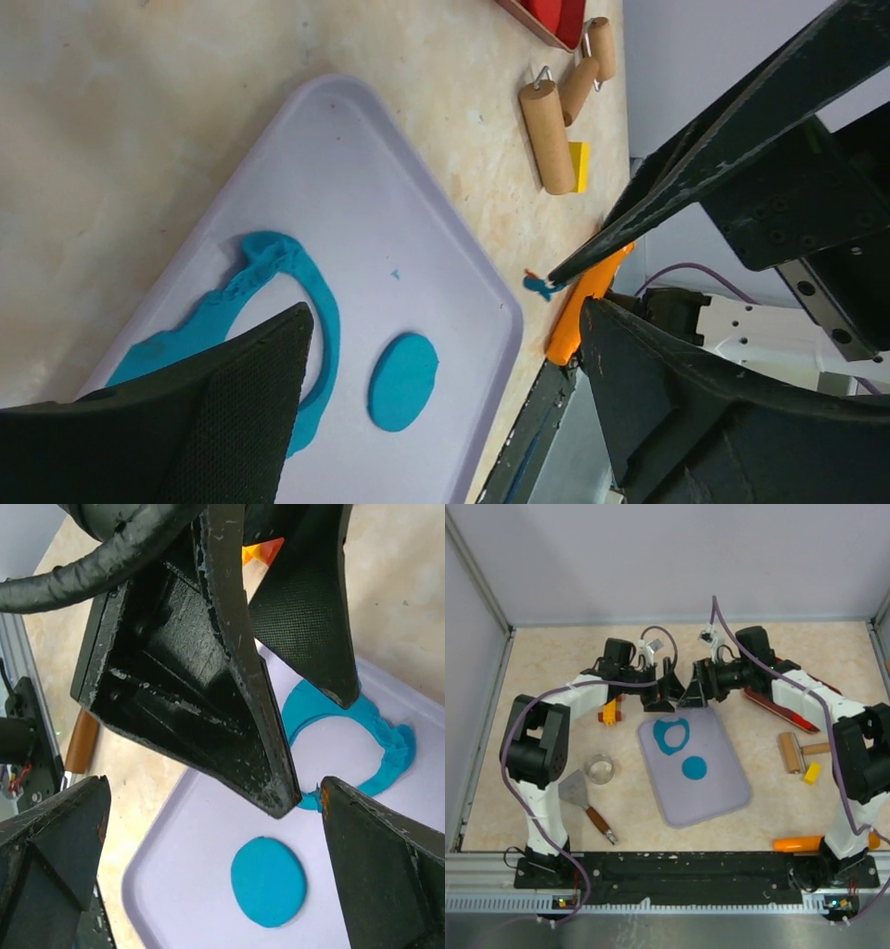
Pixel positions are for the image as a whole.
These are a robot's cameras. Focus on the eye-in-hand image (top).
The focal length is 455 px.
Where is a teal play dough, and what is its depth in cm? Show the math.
Position in the image: (402, 380)
Edges: (379, 426), (424, 337)
Apparent size = √((424 − 379)² + (426 − 337)²) = 100 px
Physical size ≈ 6.1 cm
Depth = focal length × physical size / apparent size = 455 × 6.1 / 100 = 27.8 cm
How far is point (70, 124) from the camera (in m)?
0.138
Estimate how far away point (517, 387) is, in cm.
47.1
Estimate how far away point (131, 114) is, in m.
0.151
